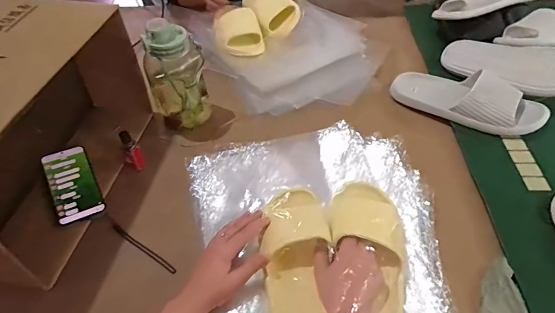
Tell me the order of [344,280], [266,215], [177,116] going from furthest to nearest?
[177,116] > [266,215] > [344,280]

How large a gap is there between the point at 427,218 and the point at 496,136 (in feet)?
0.811

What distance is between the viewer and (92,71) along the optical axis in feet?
2.587

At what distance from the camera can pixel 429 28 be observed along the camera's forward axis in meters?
1.101

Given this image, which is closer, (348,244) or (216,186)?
(348,244)

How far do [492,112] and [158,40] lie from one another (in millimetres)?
627

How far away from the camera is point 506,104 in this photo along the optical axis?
71.2 centimetres

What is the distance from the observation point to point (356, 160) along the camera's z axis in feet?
2.169

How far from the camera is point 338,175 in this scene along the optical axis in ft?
2.155

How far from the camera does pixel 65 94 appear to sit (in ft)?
2.506

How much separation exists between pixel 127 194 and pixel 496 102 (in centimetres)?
70.4

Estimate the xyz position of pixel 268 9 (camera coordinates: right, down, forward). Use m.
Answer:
(-0.021, -0.367, 0.948)

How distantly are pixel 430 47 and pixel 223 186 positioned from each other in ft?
2.630

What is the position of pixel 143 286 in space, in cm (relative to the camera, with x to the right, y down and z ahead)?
(-20.1, 19.4, 57.0)

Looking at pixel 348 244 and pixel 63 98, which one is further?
pixel 63 98

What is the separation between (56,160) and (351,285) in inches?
22.01

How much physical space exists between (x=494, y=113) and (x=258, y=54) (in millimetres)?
519

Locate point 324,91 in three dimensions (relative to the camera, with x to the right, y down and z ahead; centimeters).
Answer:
(10.4, -14.3, 84.2)

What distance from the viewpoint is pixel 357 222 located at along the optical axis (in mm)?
569

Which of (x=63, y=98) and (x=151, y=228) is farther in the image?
(x=63, y=98)

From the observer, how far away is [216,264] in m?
0.527

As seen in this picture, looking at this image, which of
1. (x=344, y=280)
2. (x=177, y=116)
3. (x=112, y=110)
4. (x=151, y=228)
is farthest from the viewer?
(x=112, y=110)

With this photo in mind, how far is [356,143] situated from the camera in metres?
0.668
